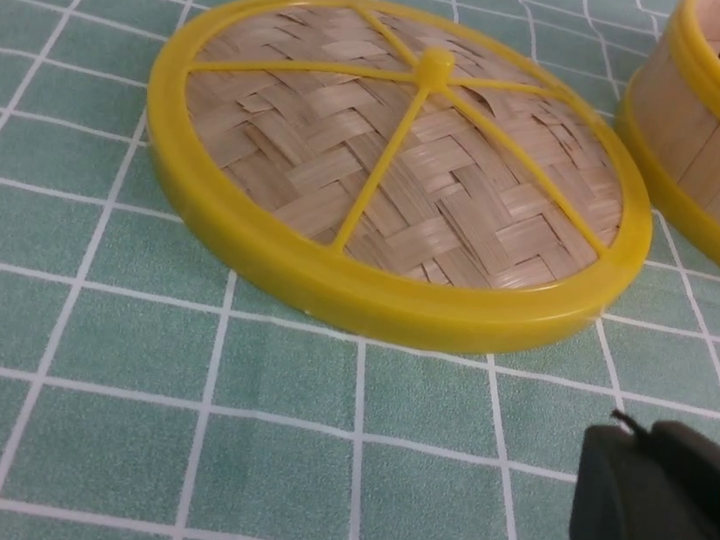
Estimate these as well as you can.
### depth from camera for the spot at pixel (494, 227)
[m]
0.292 metres or so.

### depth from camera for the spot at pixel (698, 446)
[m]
0.108 metres or so.

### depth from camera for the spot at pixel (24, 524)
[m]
0.190 metres or so.

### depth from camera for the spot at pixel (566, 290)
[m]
0.288 metres or so.

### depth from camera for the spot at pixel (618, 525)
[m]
0.095 metres or so.

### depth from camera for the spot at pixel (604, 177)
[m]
0.348 metres or so.

